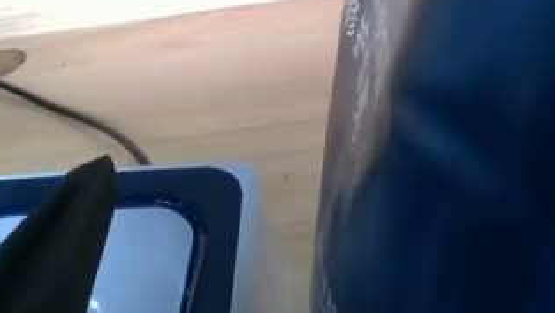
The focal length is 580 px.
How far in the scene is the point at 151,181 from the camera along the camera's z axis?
15.5 cm

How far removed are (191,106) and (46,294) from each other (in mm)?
230

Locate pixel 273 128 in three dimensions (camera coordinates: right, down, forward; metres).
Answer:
(-0.002, -0.013, 0.285)

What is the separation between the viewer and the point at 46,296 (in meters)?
0.086

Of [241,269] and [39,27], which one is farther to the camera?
[39,27]

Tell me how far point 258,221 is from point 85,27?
308 mm

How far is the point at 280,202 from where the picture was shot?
243mm

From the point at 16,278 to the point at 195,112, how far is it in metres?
0.225

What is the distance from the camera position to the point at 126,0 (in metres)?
0.398

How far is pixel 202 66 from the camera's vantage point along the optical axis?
34.4 centimetres

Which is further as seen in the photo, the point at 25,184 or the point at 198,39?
the point at 198,39

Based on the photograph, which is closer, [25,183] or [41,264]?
[41,264]

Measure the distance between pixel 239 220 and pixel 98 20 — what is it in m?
0.306

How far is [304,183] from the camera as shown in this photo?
25.1 centimetres

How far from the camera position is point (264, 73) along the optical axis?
0.327 metres

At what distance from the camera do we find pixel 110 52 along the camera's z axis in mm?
372

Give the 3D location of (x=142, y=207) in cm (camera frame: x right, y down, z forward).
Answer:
(-3.5, 1.3, 15.0)

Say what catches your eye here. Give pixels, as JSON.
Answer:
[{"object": "dark blue packet", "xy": [527, 144]}]
